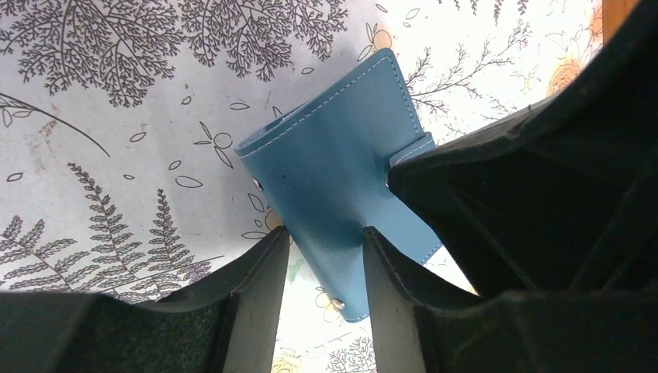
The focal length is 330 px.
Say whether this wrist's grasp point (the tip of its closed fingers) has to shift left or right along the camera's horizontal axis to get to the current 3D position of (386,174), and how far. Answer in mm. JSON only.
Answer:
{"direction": "right", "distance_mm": 27}

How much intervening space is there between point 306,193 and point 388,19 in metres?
0.091

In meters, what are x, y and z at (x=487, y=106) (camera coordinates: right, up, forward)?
(0.092, 0.049, 0.195)

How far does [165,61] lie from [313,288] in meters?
0.117

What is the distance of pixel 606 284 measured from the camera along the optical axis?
2.39 inches

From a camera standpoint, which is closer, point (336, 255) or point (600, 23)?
point (336, 255)

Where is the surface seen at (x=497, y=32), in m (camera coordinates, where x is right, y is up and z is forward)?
(0.094, 0.089, 0.187)

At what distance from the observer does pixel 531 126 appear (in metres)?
0.062

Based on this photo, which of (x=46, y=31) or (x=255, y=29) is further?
(x=255, y=29)

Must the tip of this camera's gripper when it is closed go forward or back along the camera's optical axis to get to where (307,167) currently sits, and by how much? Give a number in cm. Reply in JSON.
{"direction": "back", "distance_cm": 1.9}

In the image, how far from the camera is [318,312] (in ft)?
0.555

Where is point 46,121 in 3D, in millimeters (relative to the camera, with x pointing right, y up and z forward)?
(-91, 22, 106)

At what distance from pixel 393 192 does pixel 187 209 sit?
8.4 centimetres

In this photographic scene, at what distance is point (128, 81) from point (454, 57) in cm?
15.3

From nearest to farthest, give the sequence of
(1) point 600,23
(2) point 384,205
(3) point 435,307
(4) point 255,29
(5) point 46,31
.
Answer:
(3) point 435,307 < (5) point 46,31 < (4) point 255,29 < (2) point 384,205 < (1) point 600,23

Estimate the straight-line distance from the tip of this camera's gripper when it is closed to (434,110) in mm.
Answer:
88

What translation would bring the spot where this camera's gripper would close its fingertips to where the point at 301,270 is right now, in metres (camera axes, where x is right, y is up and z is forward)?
(-0.012, -0.019, 0.010)

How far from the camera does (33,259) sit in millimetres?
112

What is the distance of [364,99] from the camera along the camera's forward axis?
0.440ft

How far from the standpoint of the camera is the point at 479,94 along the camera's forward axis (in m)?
0.190

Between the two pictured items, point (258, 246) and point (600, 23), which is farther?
point (600, 23)

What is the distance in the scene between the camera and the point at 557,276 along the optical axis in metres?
0.080

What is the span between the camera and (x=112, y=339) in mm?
35

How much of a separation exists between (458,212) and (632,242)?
58 mm

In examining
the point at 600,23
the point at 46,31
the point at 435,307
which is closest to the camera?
the point at 435,307

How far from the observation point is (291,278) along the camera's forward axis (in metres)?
0.158

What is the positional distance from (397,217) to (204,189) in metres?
0.086
